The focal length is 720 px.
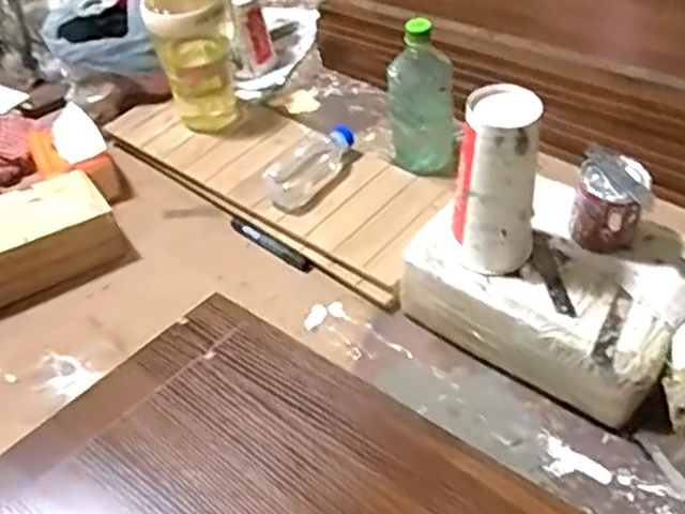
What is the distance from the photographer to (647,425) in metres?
0.68

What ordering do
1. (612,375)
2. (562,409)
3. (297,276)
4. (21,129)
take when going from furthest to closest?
(21,129), (297,276), (562,409), (612,375)

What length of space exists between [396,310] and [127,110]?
58.4 cm

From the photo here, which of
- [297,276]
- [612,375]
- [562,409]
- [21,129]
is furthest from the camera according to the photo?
[21,129]

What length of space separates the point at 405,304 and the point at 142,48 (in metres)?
0.58

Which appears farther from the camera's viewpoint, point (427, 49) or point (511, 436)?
point (427, 49)

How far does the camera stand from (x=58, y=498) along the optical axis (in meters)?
0.56

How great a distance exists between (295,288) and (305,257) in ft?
0.16

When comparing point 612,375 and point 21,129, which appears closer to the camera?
point 612,375

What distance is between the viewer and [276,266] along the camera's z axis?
2.932 ft

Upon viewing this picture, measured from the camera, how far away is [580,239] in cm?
73.3

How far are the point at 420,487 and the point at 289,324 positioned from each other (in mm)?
312

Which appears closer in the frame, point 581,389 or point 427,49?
point 581,389

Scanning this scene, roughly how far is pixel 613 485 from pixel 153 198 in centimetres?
68.7

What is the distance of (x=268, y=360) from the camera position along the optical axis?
679 millimetres

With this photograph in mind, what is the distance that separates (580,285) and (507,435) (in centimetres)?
16.3

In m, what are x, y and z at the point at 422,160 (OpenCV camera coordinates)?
(0.113, -0.137, 1.020)

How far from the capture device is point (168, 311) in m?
0.87

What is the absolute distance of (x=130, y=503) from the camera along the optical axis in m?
0.55

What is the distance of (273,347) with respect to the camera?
69.3 centimetres

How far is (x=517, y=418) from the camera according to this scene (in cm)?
72.2

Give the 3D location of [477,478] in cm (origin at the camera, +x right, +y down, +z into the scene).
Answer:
(10.7, 17.4, 56.9)

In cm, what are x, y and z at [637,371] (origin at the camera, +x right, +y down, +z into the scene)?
(26.2, 10.1, 64.1)
